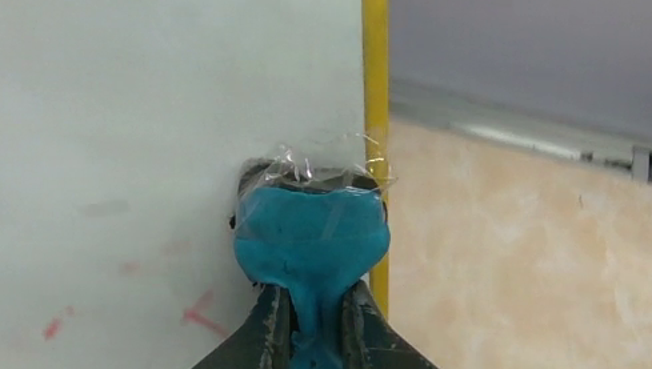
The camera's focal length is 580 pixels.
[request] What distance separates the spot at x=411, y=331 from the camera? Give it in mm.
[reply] 300
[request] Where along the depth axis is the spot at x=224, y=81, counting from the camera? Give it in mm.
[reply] 134
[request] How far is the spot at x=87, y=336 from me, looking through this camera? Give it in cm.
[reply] 15.5
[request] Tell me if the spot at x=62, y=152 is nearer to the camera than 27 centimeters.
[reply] yes
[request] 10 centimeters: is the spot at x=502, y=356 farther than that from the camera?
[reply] yes
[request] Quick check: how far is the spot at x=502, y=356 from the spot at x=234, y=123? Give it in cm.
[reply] 21.6
